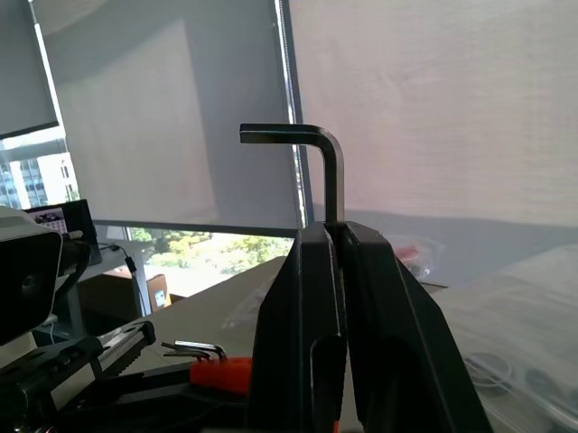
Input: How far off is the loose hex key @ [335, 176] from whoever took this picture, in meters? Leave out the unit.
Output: 0.100
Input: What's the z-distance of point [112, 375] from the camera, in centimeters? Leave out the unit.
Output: 14.5
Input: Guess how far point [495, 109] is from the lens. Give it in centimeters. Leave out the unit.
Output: 63.4
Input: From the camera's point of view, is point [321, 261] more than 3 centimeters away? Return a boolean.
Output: true
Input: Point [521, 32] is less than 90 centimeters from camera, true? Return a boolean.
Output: true
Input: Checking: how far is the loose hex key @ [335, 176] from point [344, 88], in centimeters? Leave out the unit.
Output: 75.5
